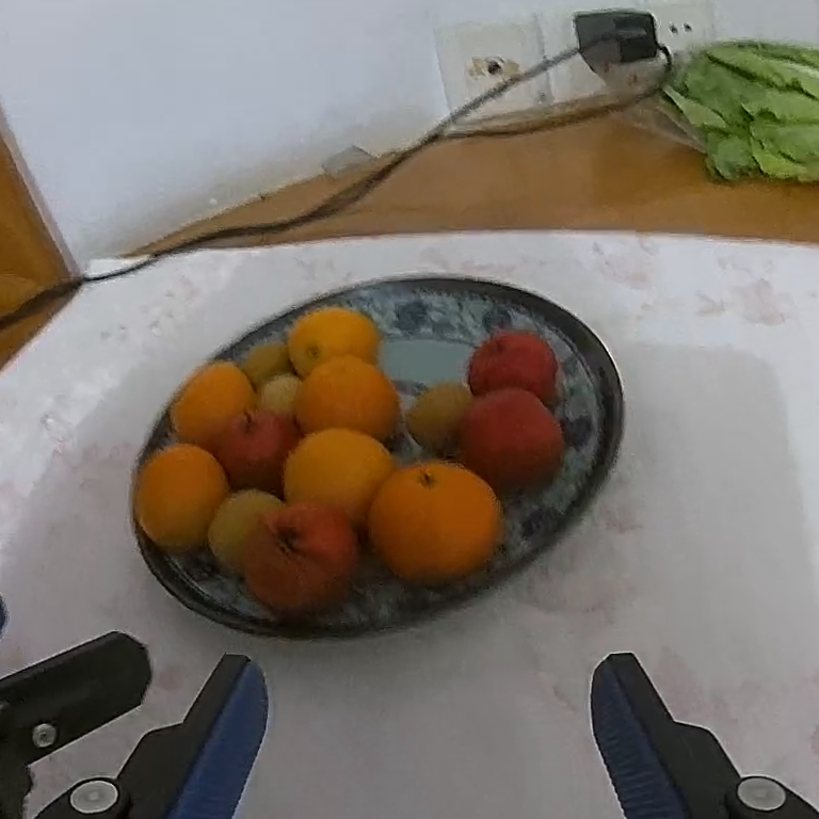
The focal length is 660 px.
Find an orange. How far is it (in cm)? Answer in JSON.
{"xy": [433, 524], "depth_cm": 16.9}
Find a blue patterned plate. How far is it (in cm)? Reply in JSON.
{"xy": [433, 321], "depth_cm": 27.2}
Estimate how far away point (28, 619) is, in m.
0.216
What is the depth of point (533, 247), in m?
0.322
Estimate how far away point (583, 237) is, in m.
0.320
